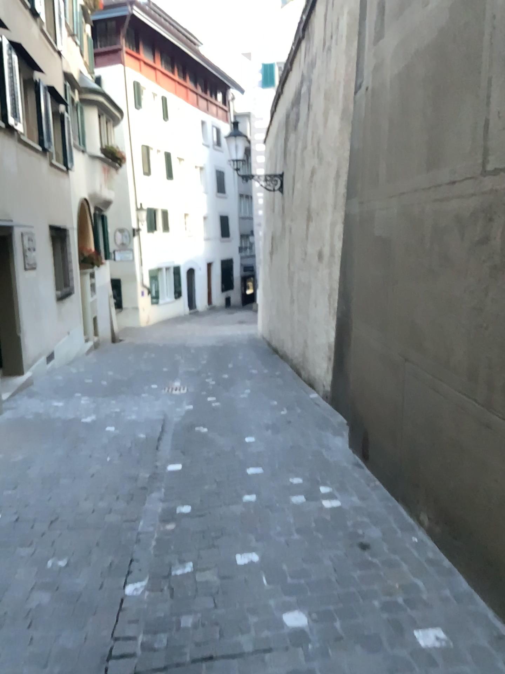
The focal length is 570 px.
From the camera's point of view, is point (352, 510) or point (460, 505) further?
point (352, 510)

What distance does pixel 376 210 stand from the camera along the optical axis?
3.60 meters

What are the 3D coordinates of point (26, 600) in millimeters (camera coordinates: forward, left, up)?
(2367, 942, -1132)

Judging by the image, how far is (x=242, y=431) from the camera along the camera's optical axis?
486 cm

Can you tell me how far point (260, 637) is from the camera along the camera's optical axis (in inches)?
81.7

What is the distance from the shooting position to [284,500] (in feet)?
11.1

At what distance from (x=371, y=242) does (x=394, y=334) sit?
0.75m

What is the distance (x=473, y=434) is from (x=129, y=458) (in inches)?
109

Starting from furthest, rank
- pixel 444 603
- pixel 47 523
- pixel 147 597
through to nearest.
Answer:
1. pixel 47 523
2. pixel 147 597
3. pixel 444 603

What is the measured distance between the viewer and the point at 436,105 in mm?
2643

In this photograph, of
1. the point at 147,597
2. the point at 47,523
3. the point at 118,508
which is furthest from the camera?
the point at 118,508

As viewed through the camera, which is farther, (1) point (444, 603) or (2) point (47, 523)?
(2) point (47, 523)

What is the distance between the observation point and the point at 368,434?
391cm

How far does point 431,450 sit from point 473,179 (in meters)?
1.29

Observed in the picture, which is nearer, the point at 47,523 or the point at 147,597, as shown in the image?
the point at 147,597

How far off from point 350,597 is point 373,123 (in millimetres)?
2799

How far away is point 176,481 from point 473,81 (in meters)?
2.89

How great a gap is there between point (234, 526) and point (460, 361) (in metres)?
1.50

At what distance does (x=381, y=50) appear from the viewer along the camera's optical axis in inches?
139

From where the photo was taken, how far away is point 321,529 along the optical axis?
295 cm

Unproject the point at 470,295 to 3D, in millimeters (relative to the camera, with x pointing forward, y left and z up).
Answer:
(2322, -901, 142)

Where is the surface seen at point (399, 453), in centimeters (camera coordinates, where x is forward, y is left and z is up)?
(324, -85, -71)

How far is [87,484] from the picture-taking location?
3.74m
